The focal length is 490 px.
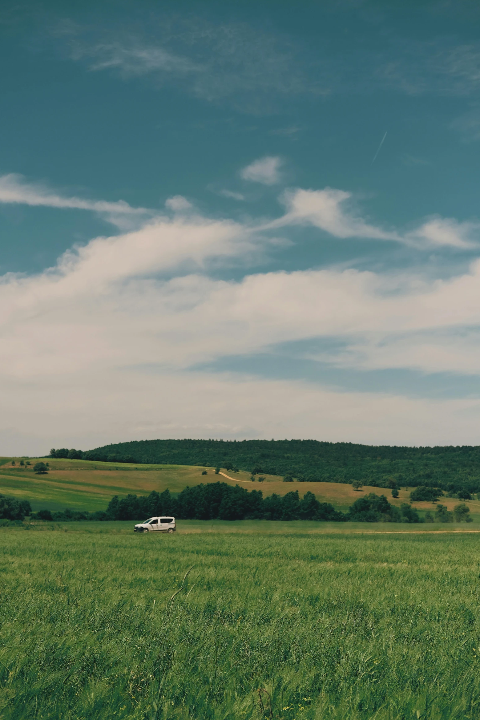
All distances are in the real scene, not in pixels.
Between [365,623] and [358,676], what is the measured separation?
8.77 feet

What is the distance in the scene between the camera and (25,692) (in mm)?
4872

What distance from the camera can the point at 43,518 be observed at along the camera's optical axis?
2827 inches

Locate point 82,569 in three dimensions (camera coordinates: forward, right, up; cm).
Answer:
(1603, -512, -685)

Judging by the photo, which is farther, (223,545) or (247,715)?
(223,545)

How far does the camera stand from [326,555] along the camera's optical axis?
24454 mm

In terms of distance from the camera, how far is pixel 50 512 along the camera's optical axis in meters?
73.9

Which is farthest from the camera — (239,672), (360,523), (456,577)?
(360,523)

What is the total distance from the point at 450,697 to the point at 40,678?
170 inches

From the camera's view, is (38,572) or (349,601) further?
(38,572)

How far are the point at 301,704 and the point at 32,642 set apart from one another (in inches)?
140

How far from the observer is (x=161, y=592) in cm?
1147

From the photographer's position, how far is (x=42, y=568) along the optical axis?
53.9ft

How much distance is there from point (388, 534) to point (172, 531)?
25.6m

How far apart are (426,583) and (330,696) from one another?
9.68 meters

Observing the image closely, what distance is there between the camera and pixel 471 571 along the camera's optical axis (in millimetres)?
17164

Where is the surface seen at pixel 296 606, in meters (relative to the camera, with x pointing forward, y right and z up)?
(9.49, 1.09, -4.78)

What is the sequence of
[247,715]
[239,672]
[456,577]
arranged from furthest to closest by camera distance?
[456,577] > [239,672] > [247,715]

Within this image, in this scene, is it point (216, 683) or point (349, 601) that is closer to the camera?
point (216, 683)

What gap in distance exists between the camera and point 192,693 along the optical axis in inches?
194

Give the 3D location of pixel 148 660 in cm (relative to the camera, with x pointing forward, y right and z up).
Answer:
(587, -109, -360)

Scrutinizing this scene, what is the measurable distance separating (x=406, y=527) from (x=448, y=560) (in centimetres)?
5502

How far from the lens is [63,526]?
202 feet
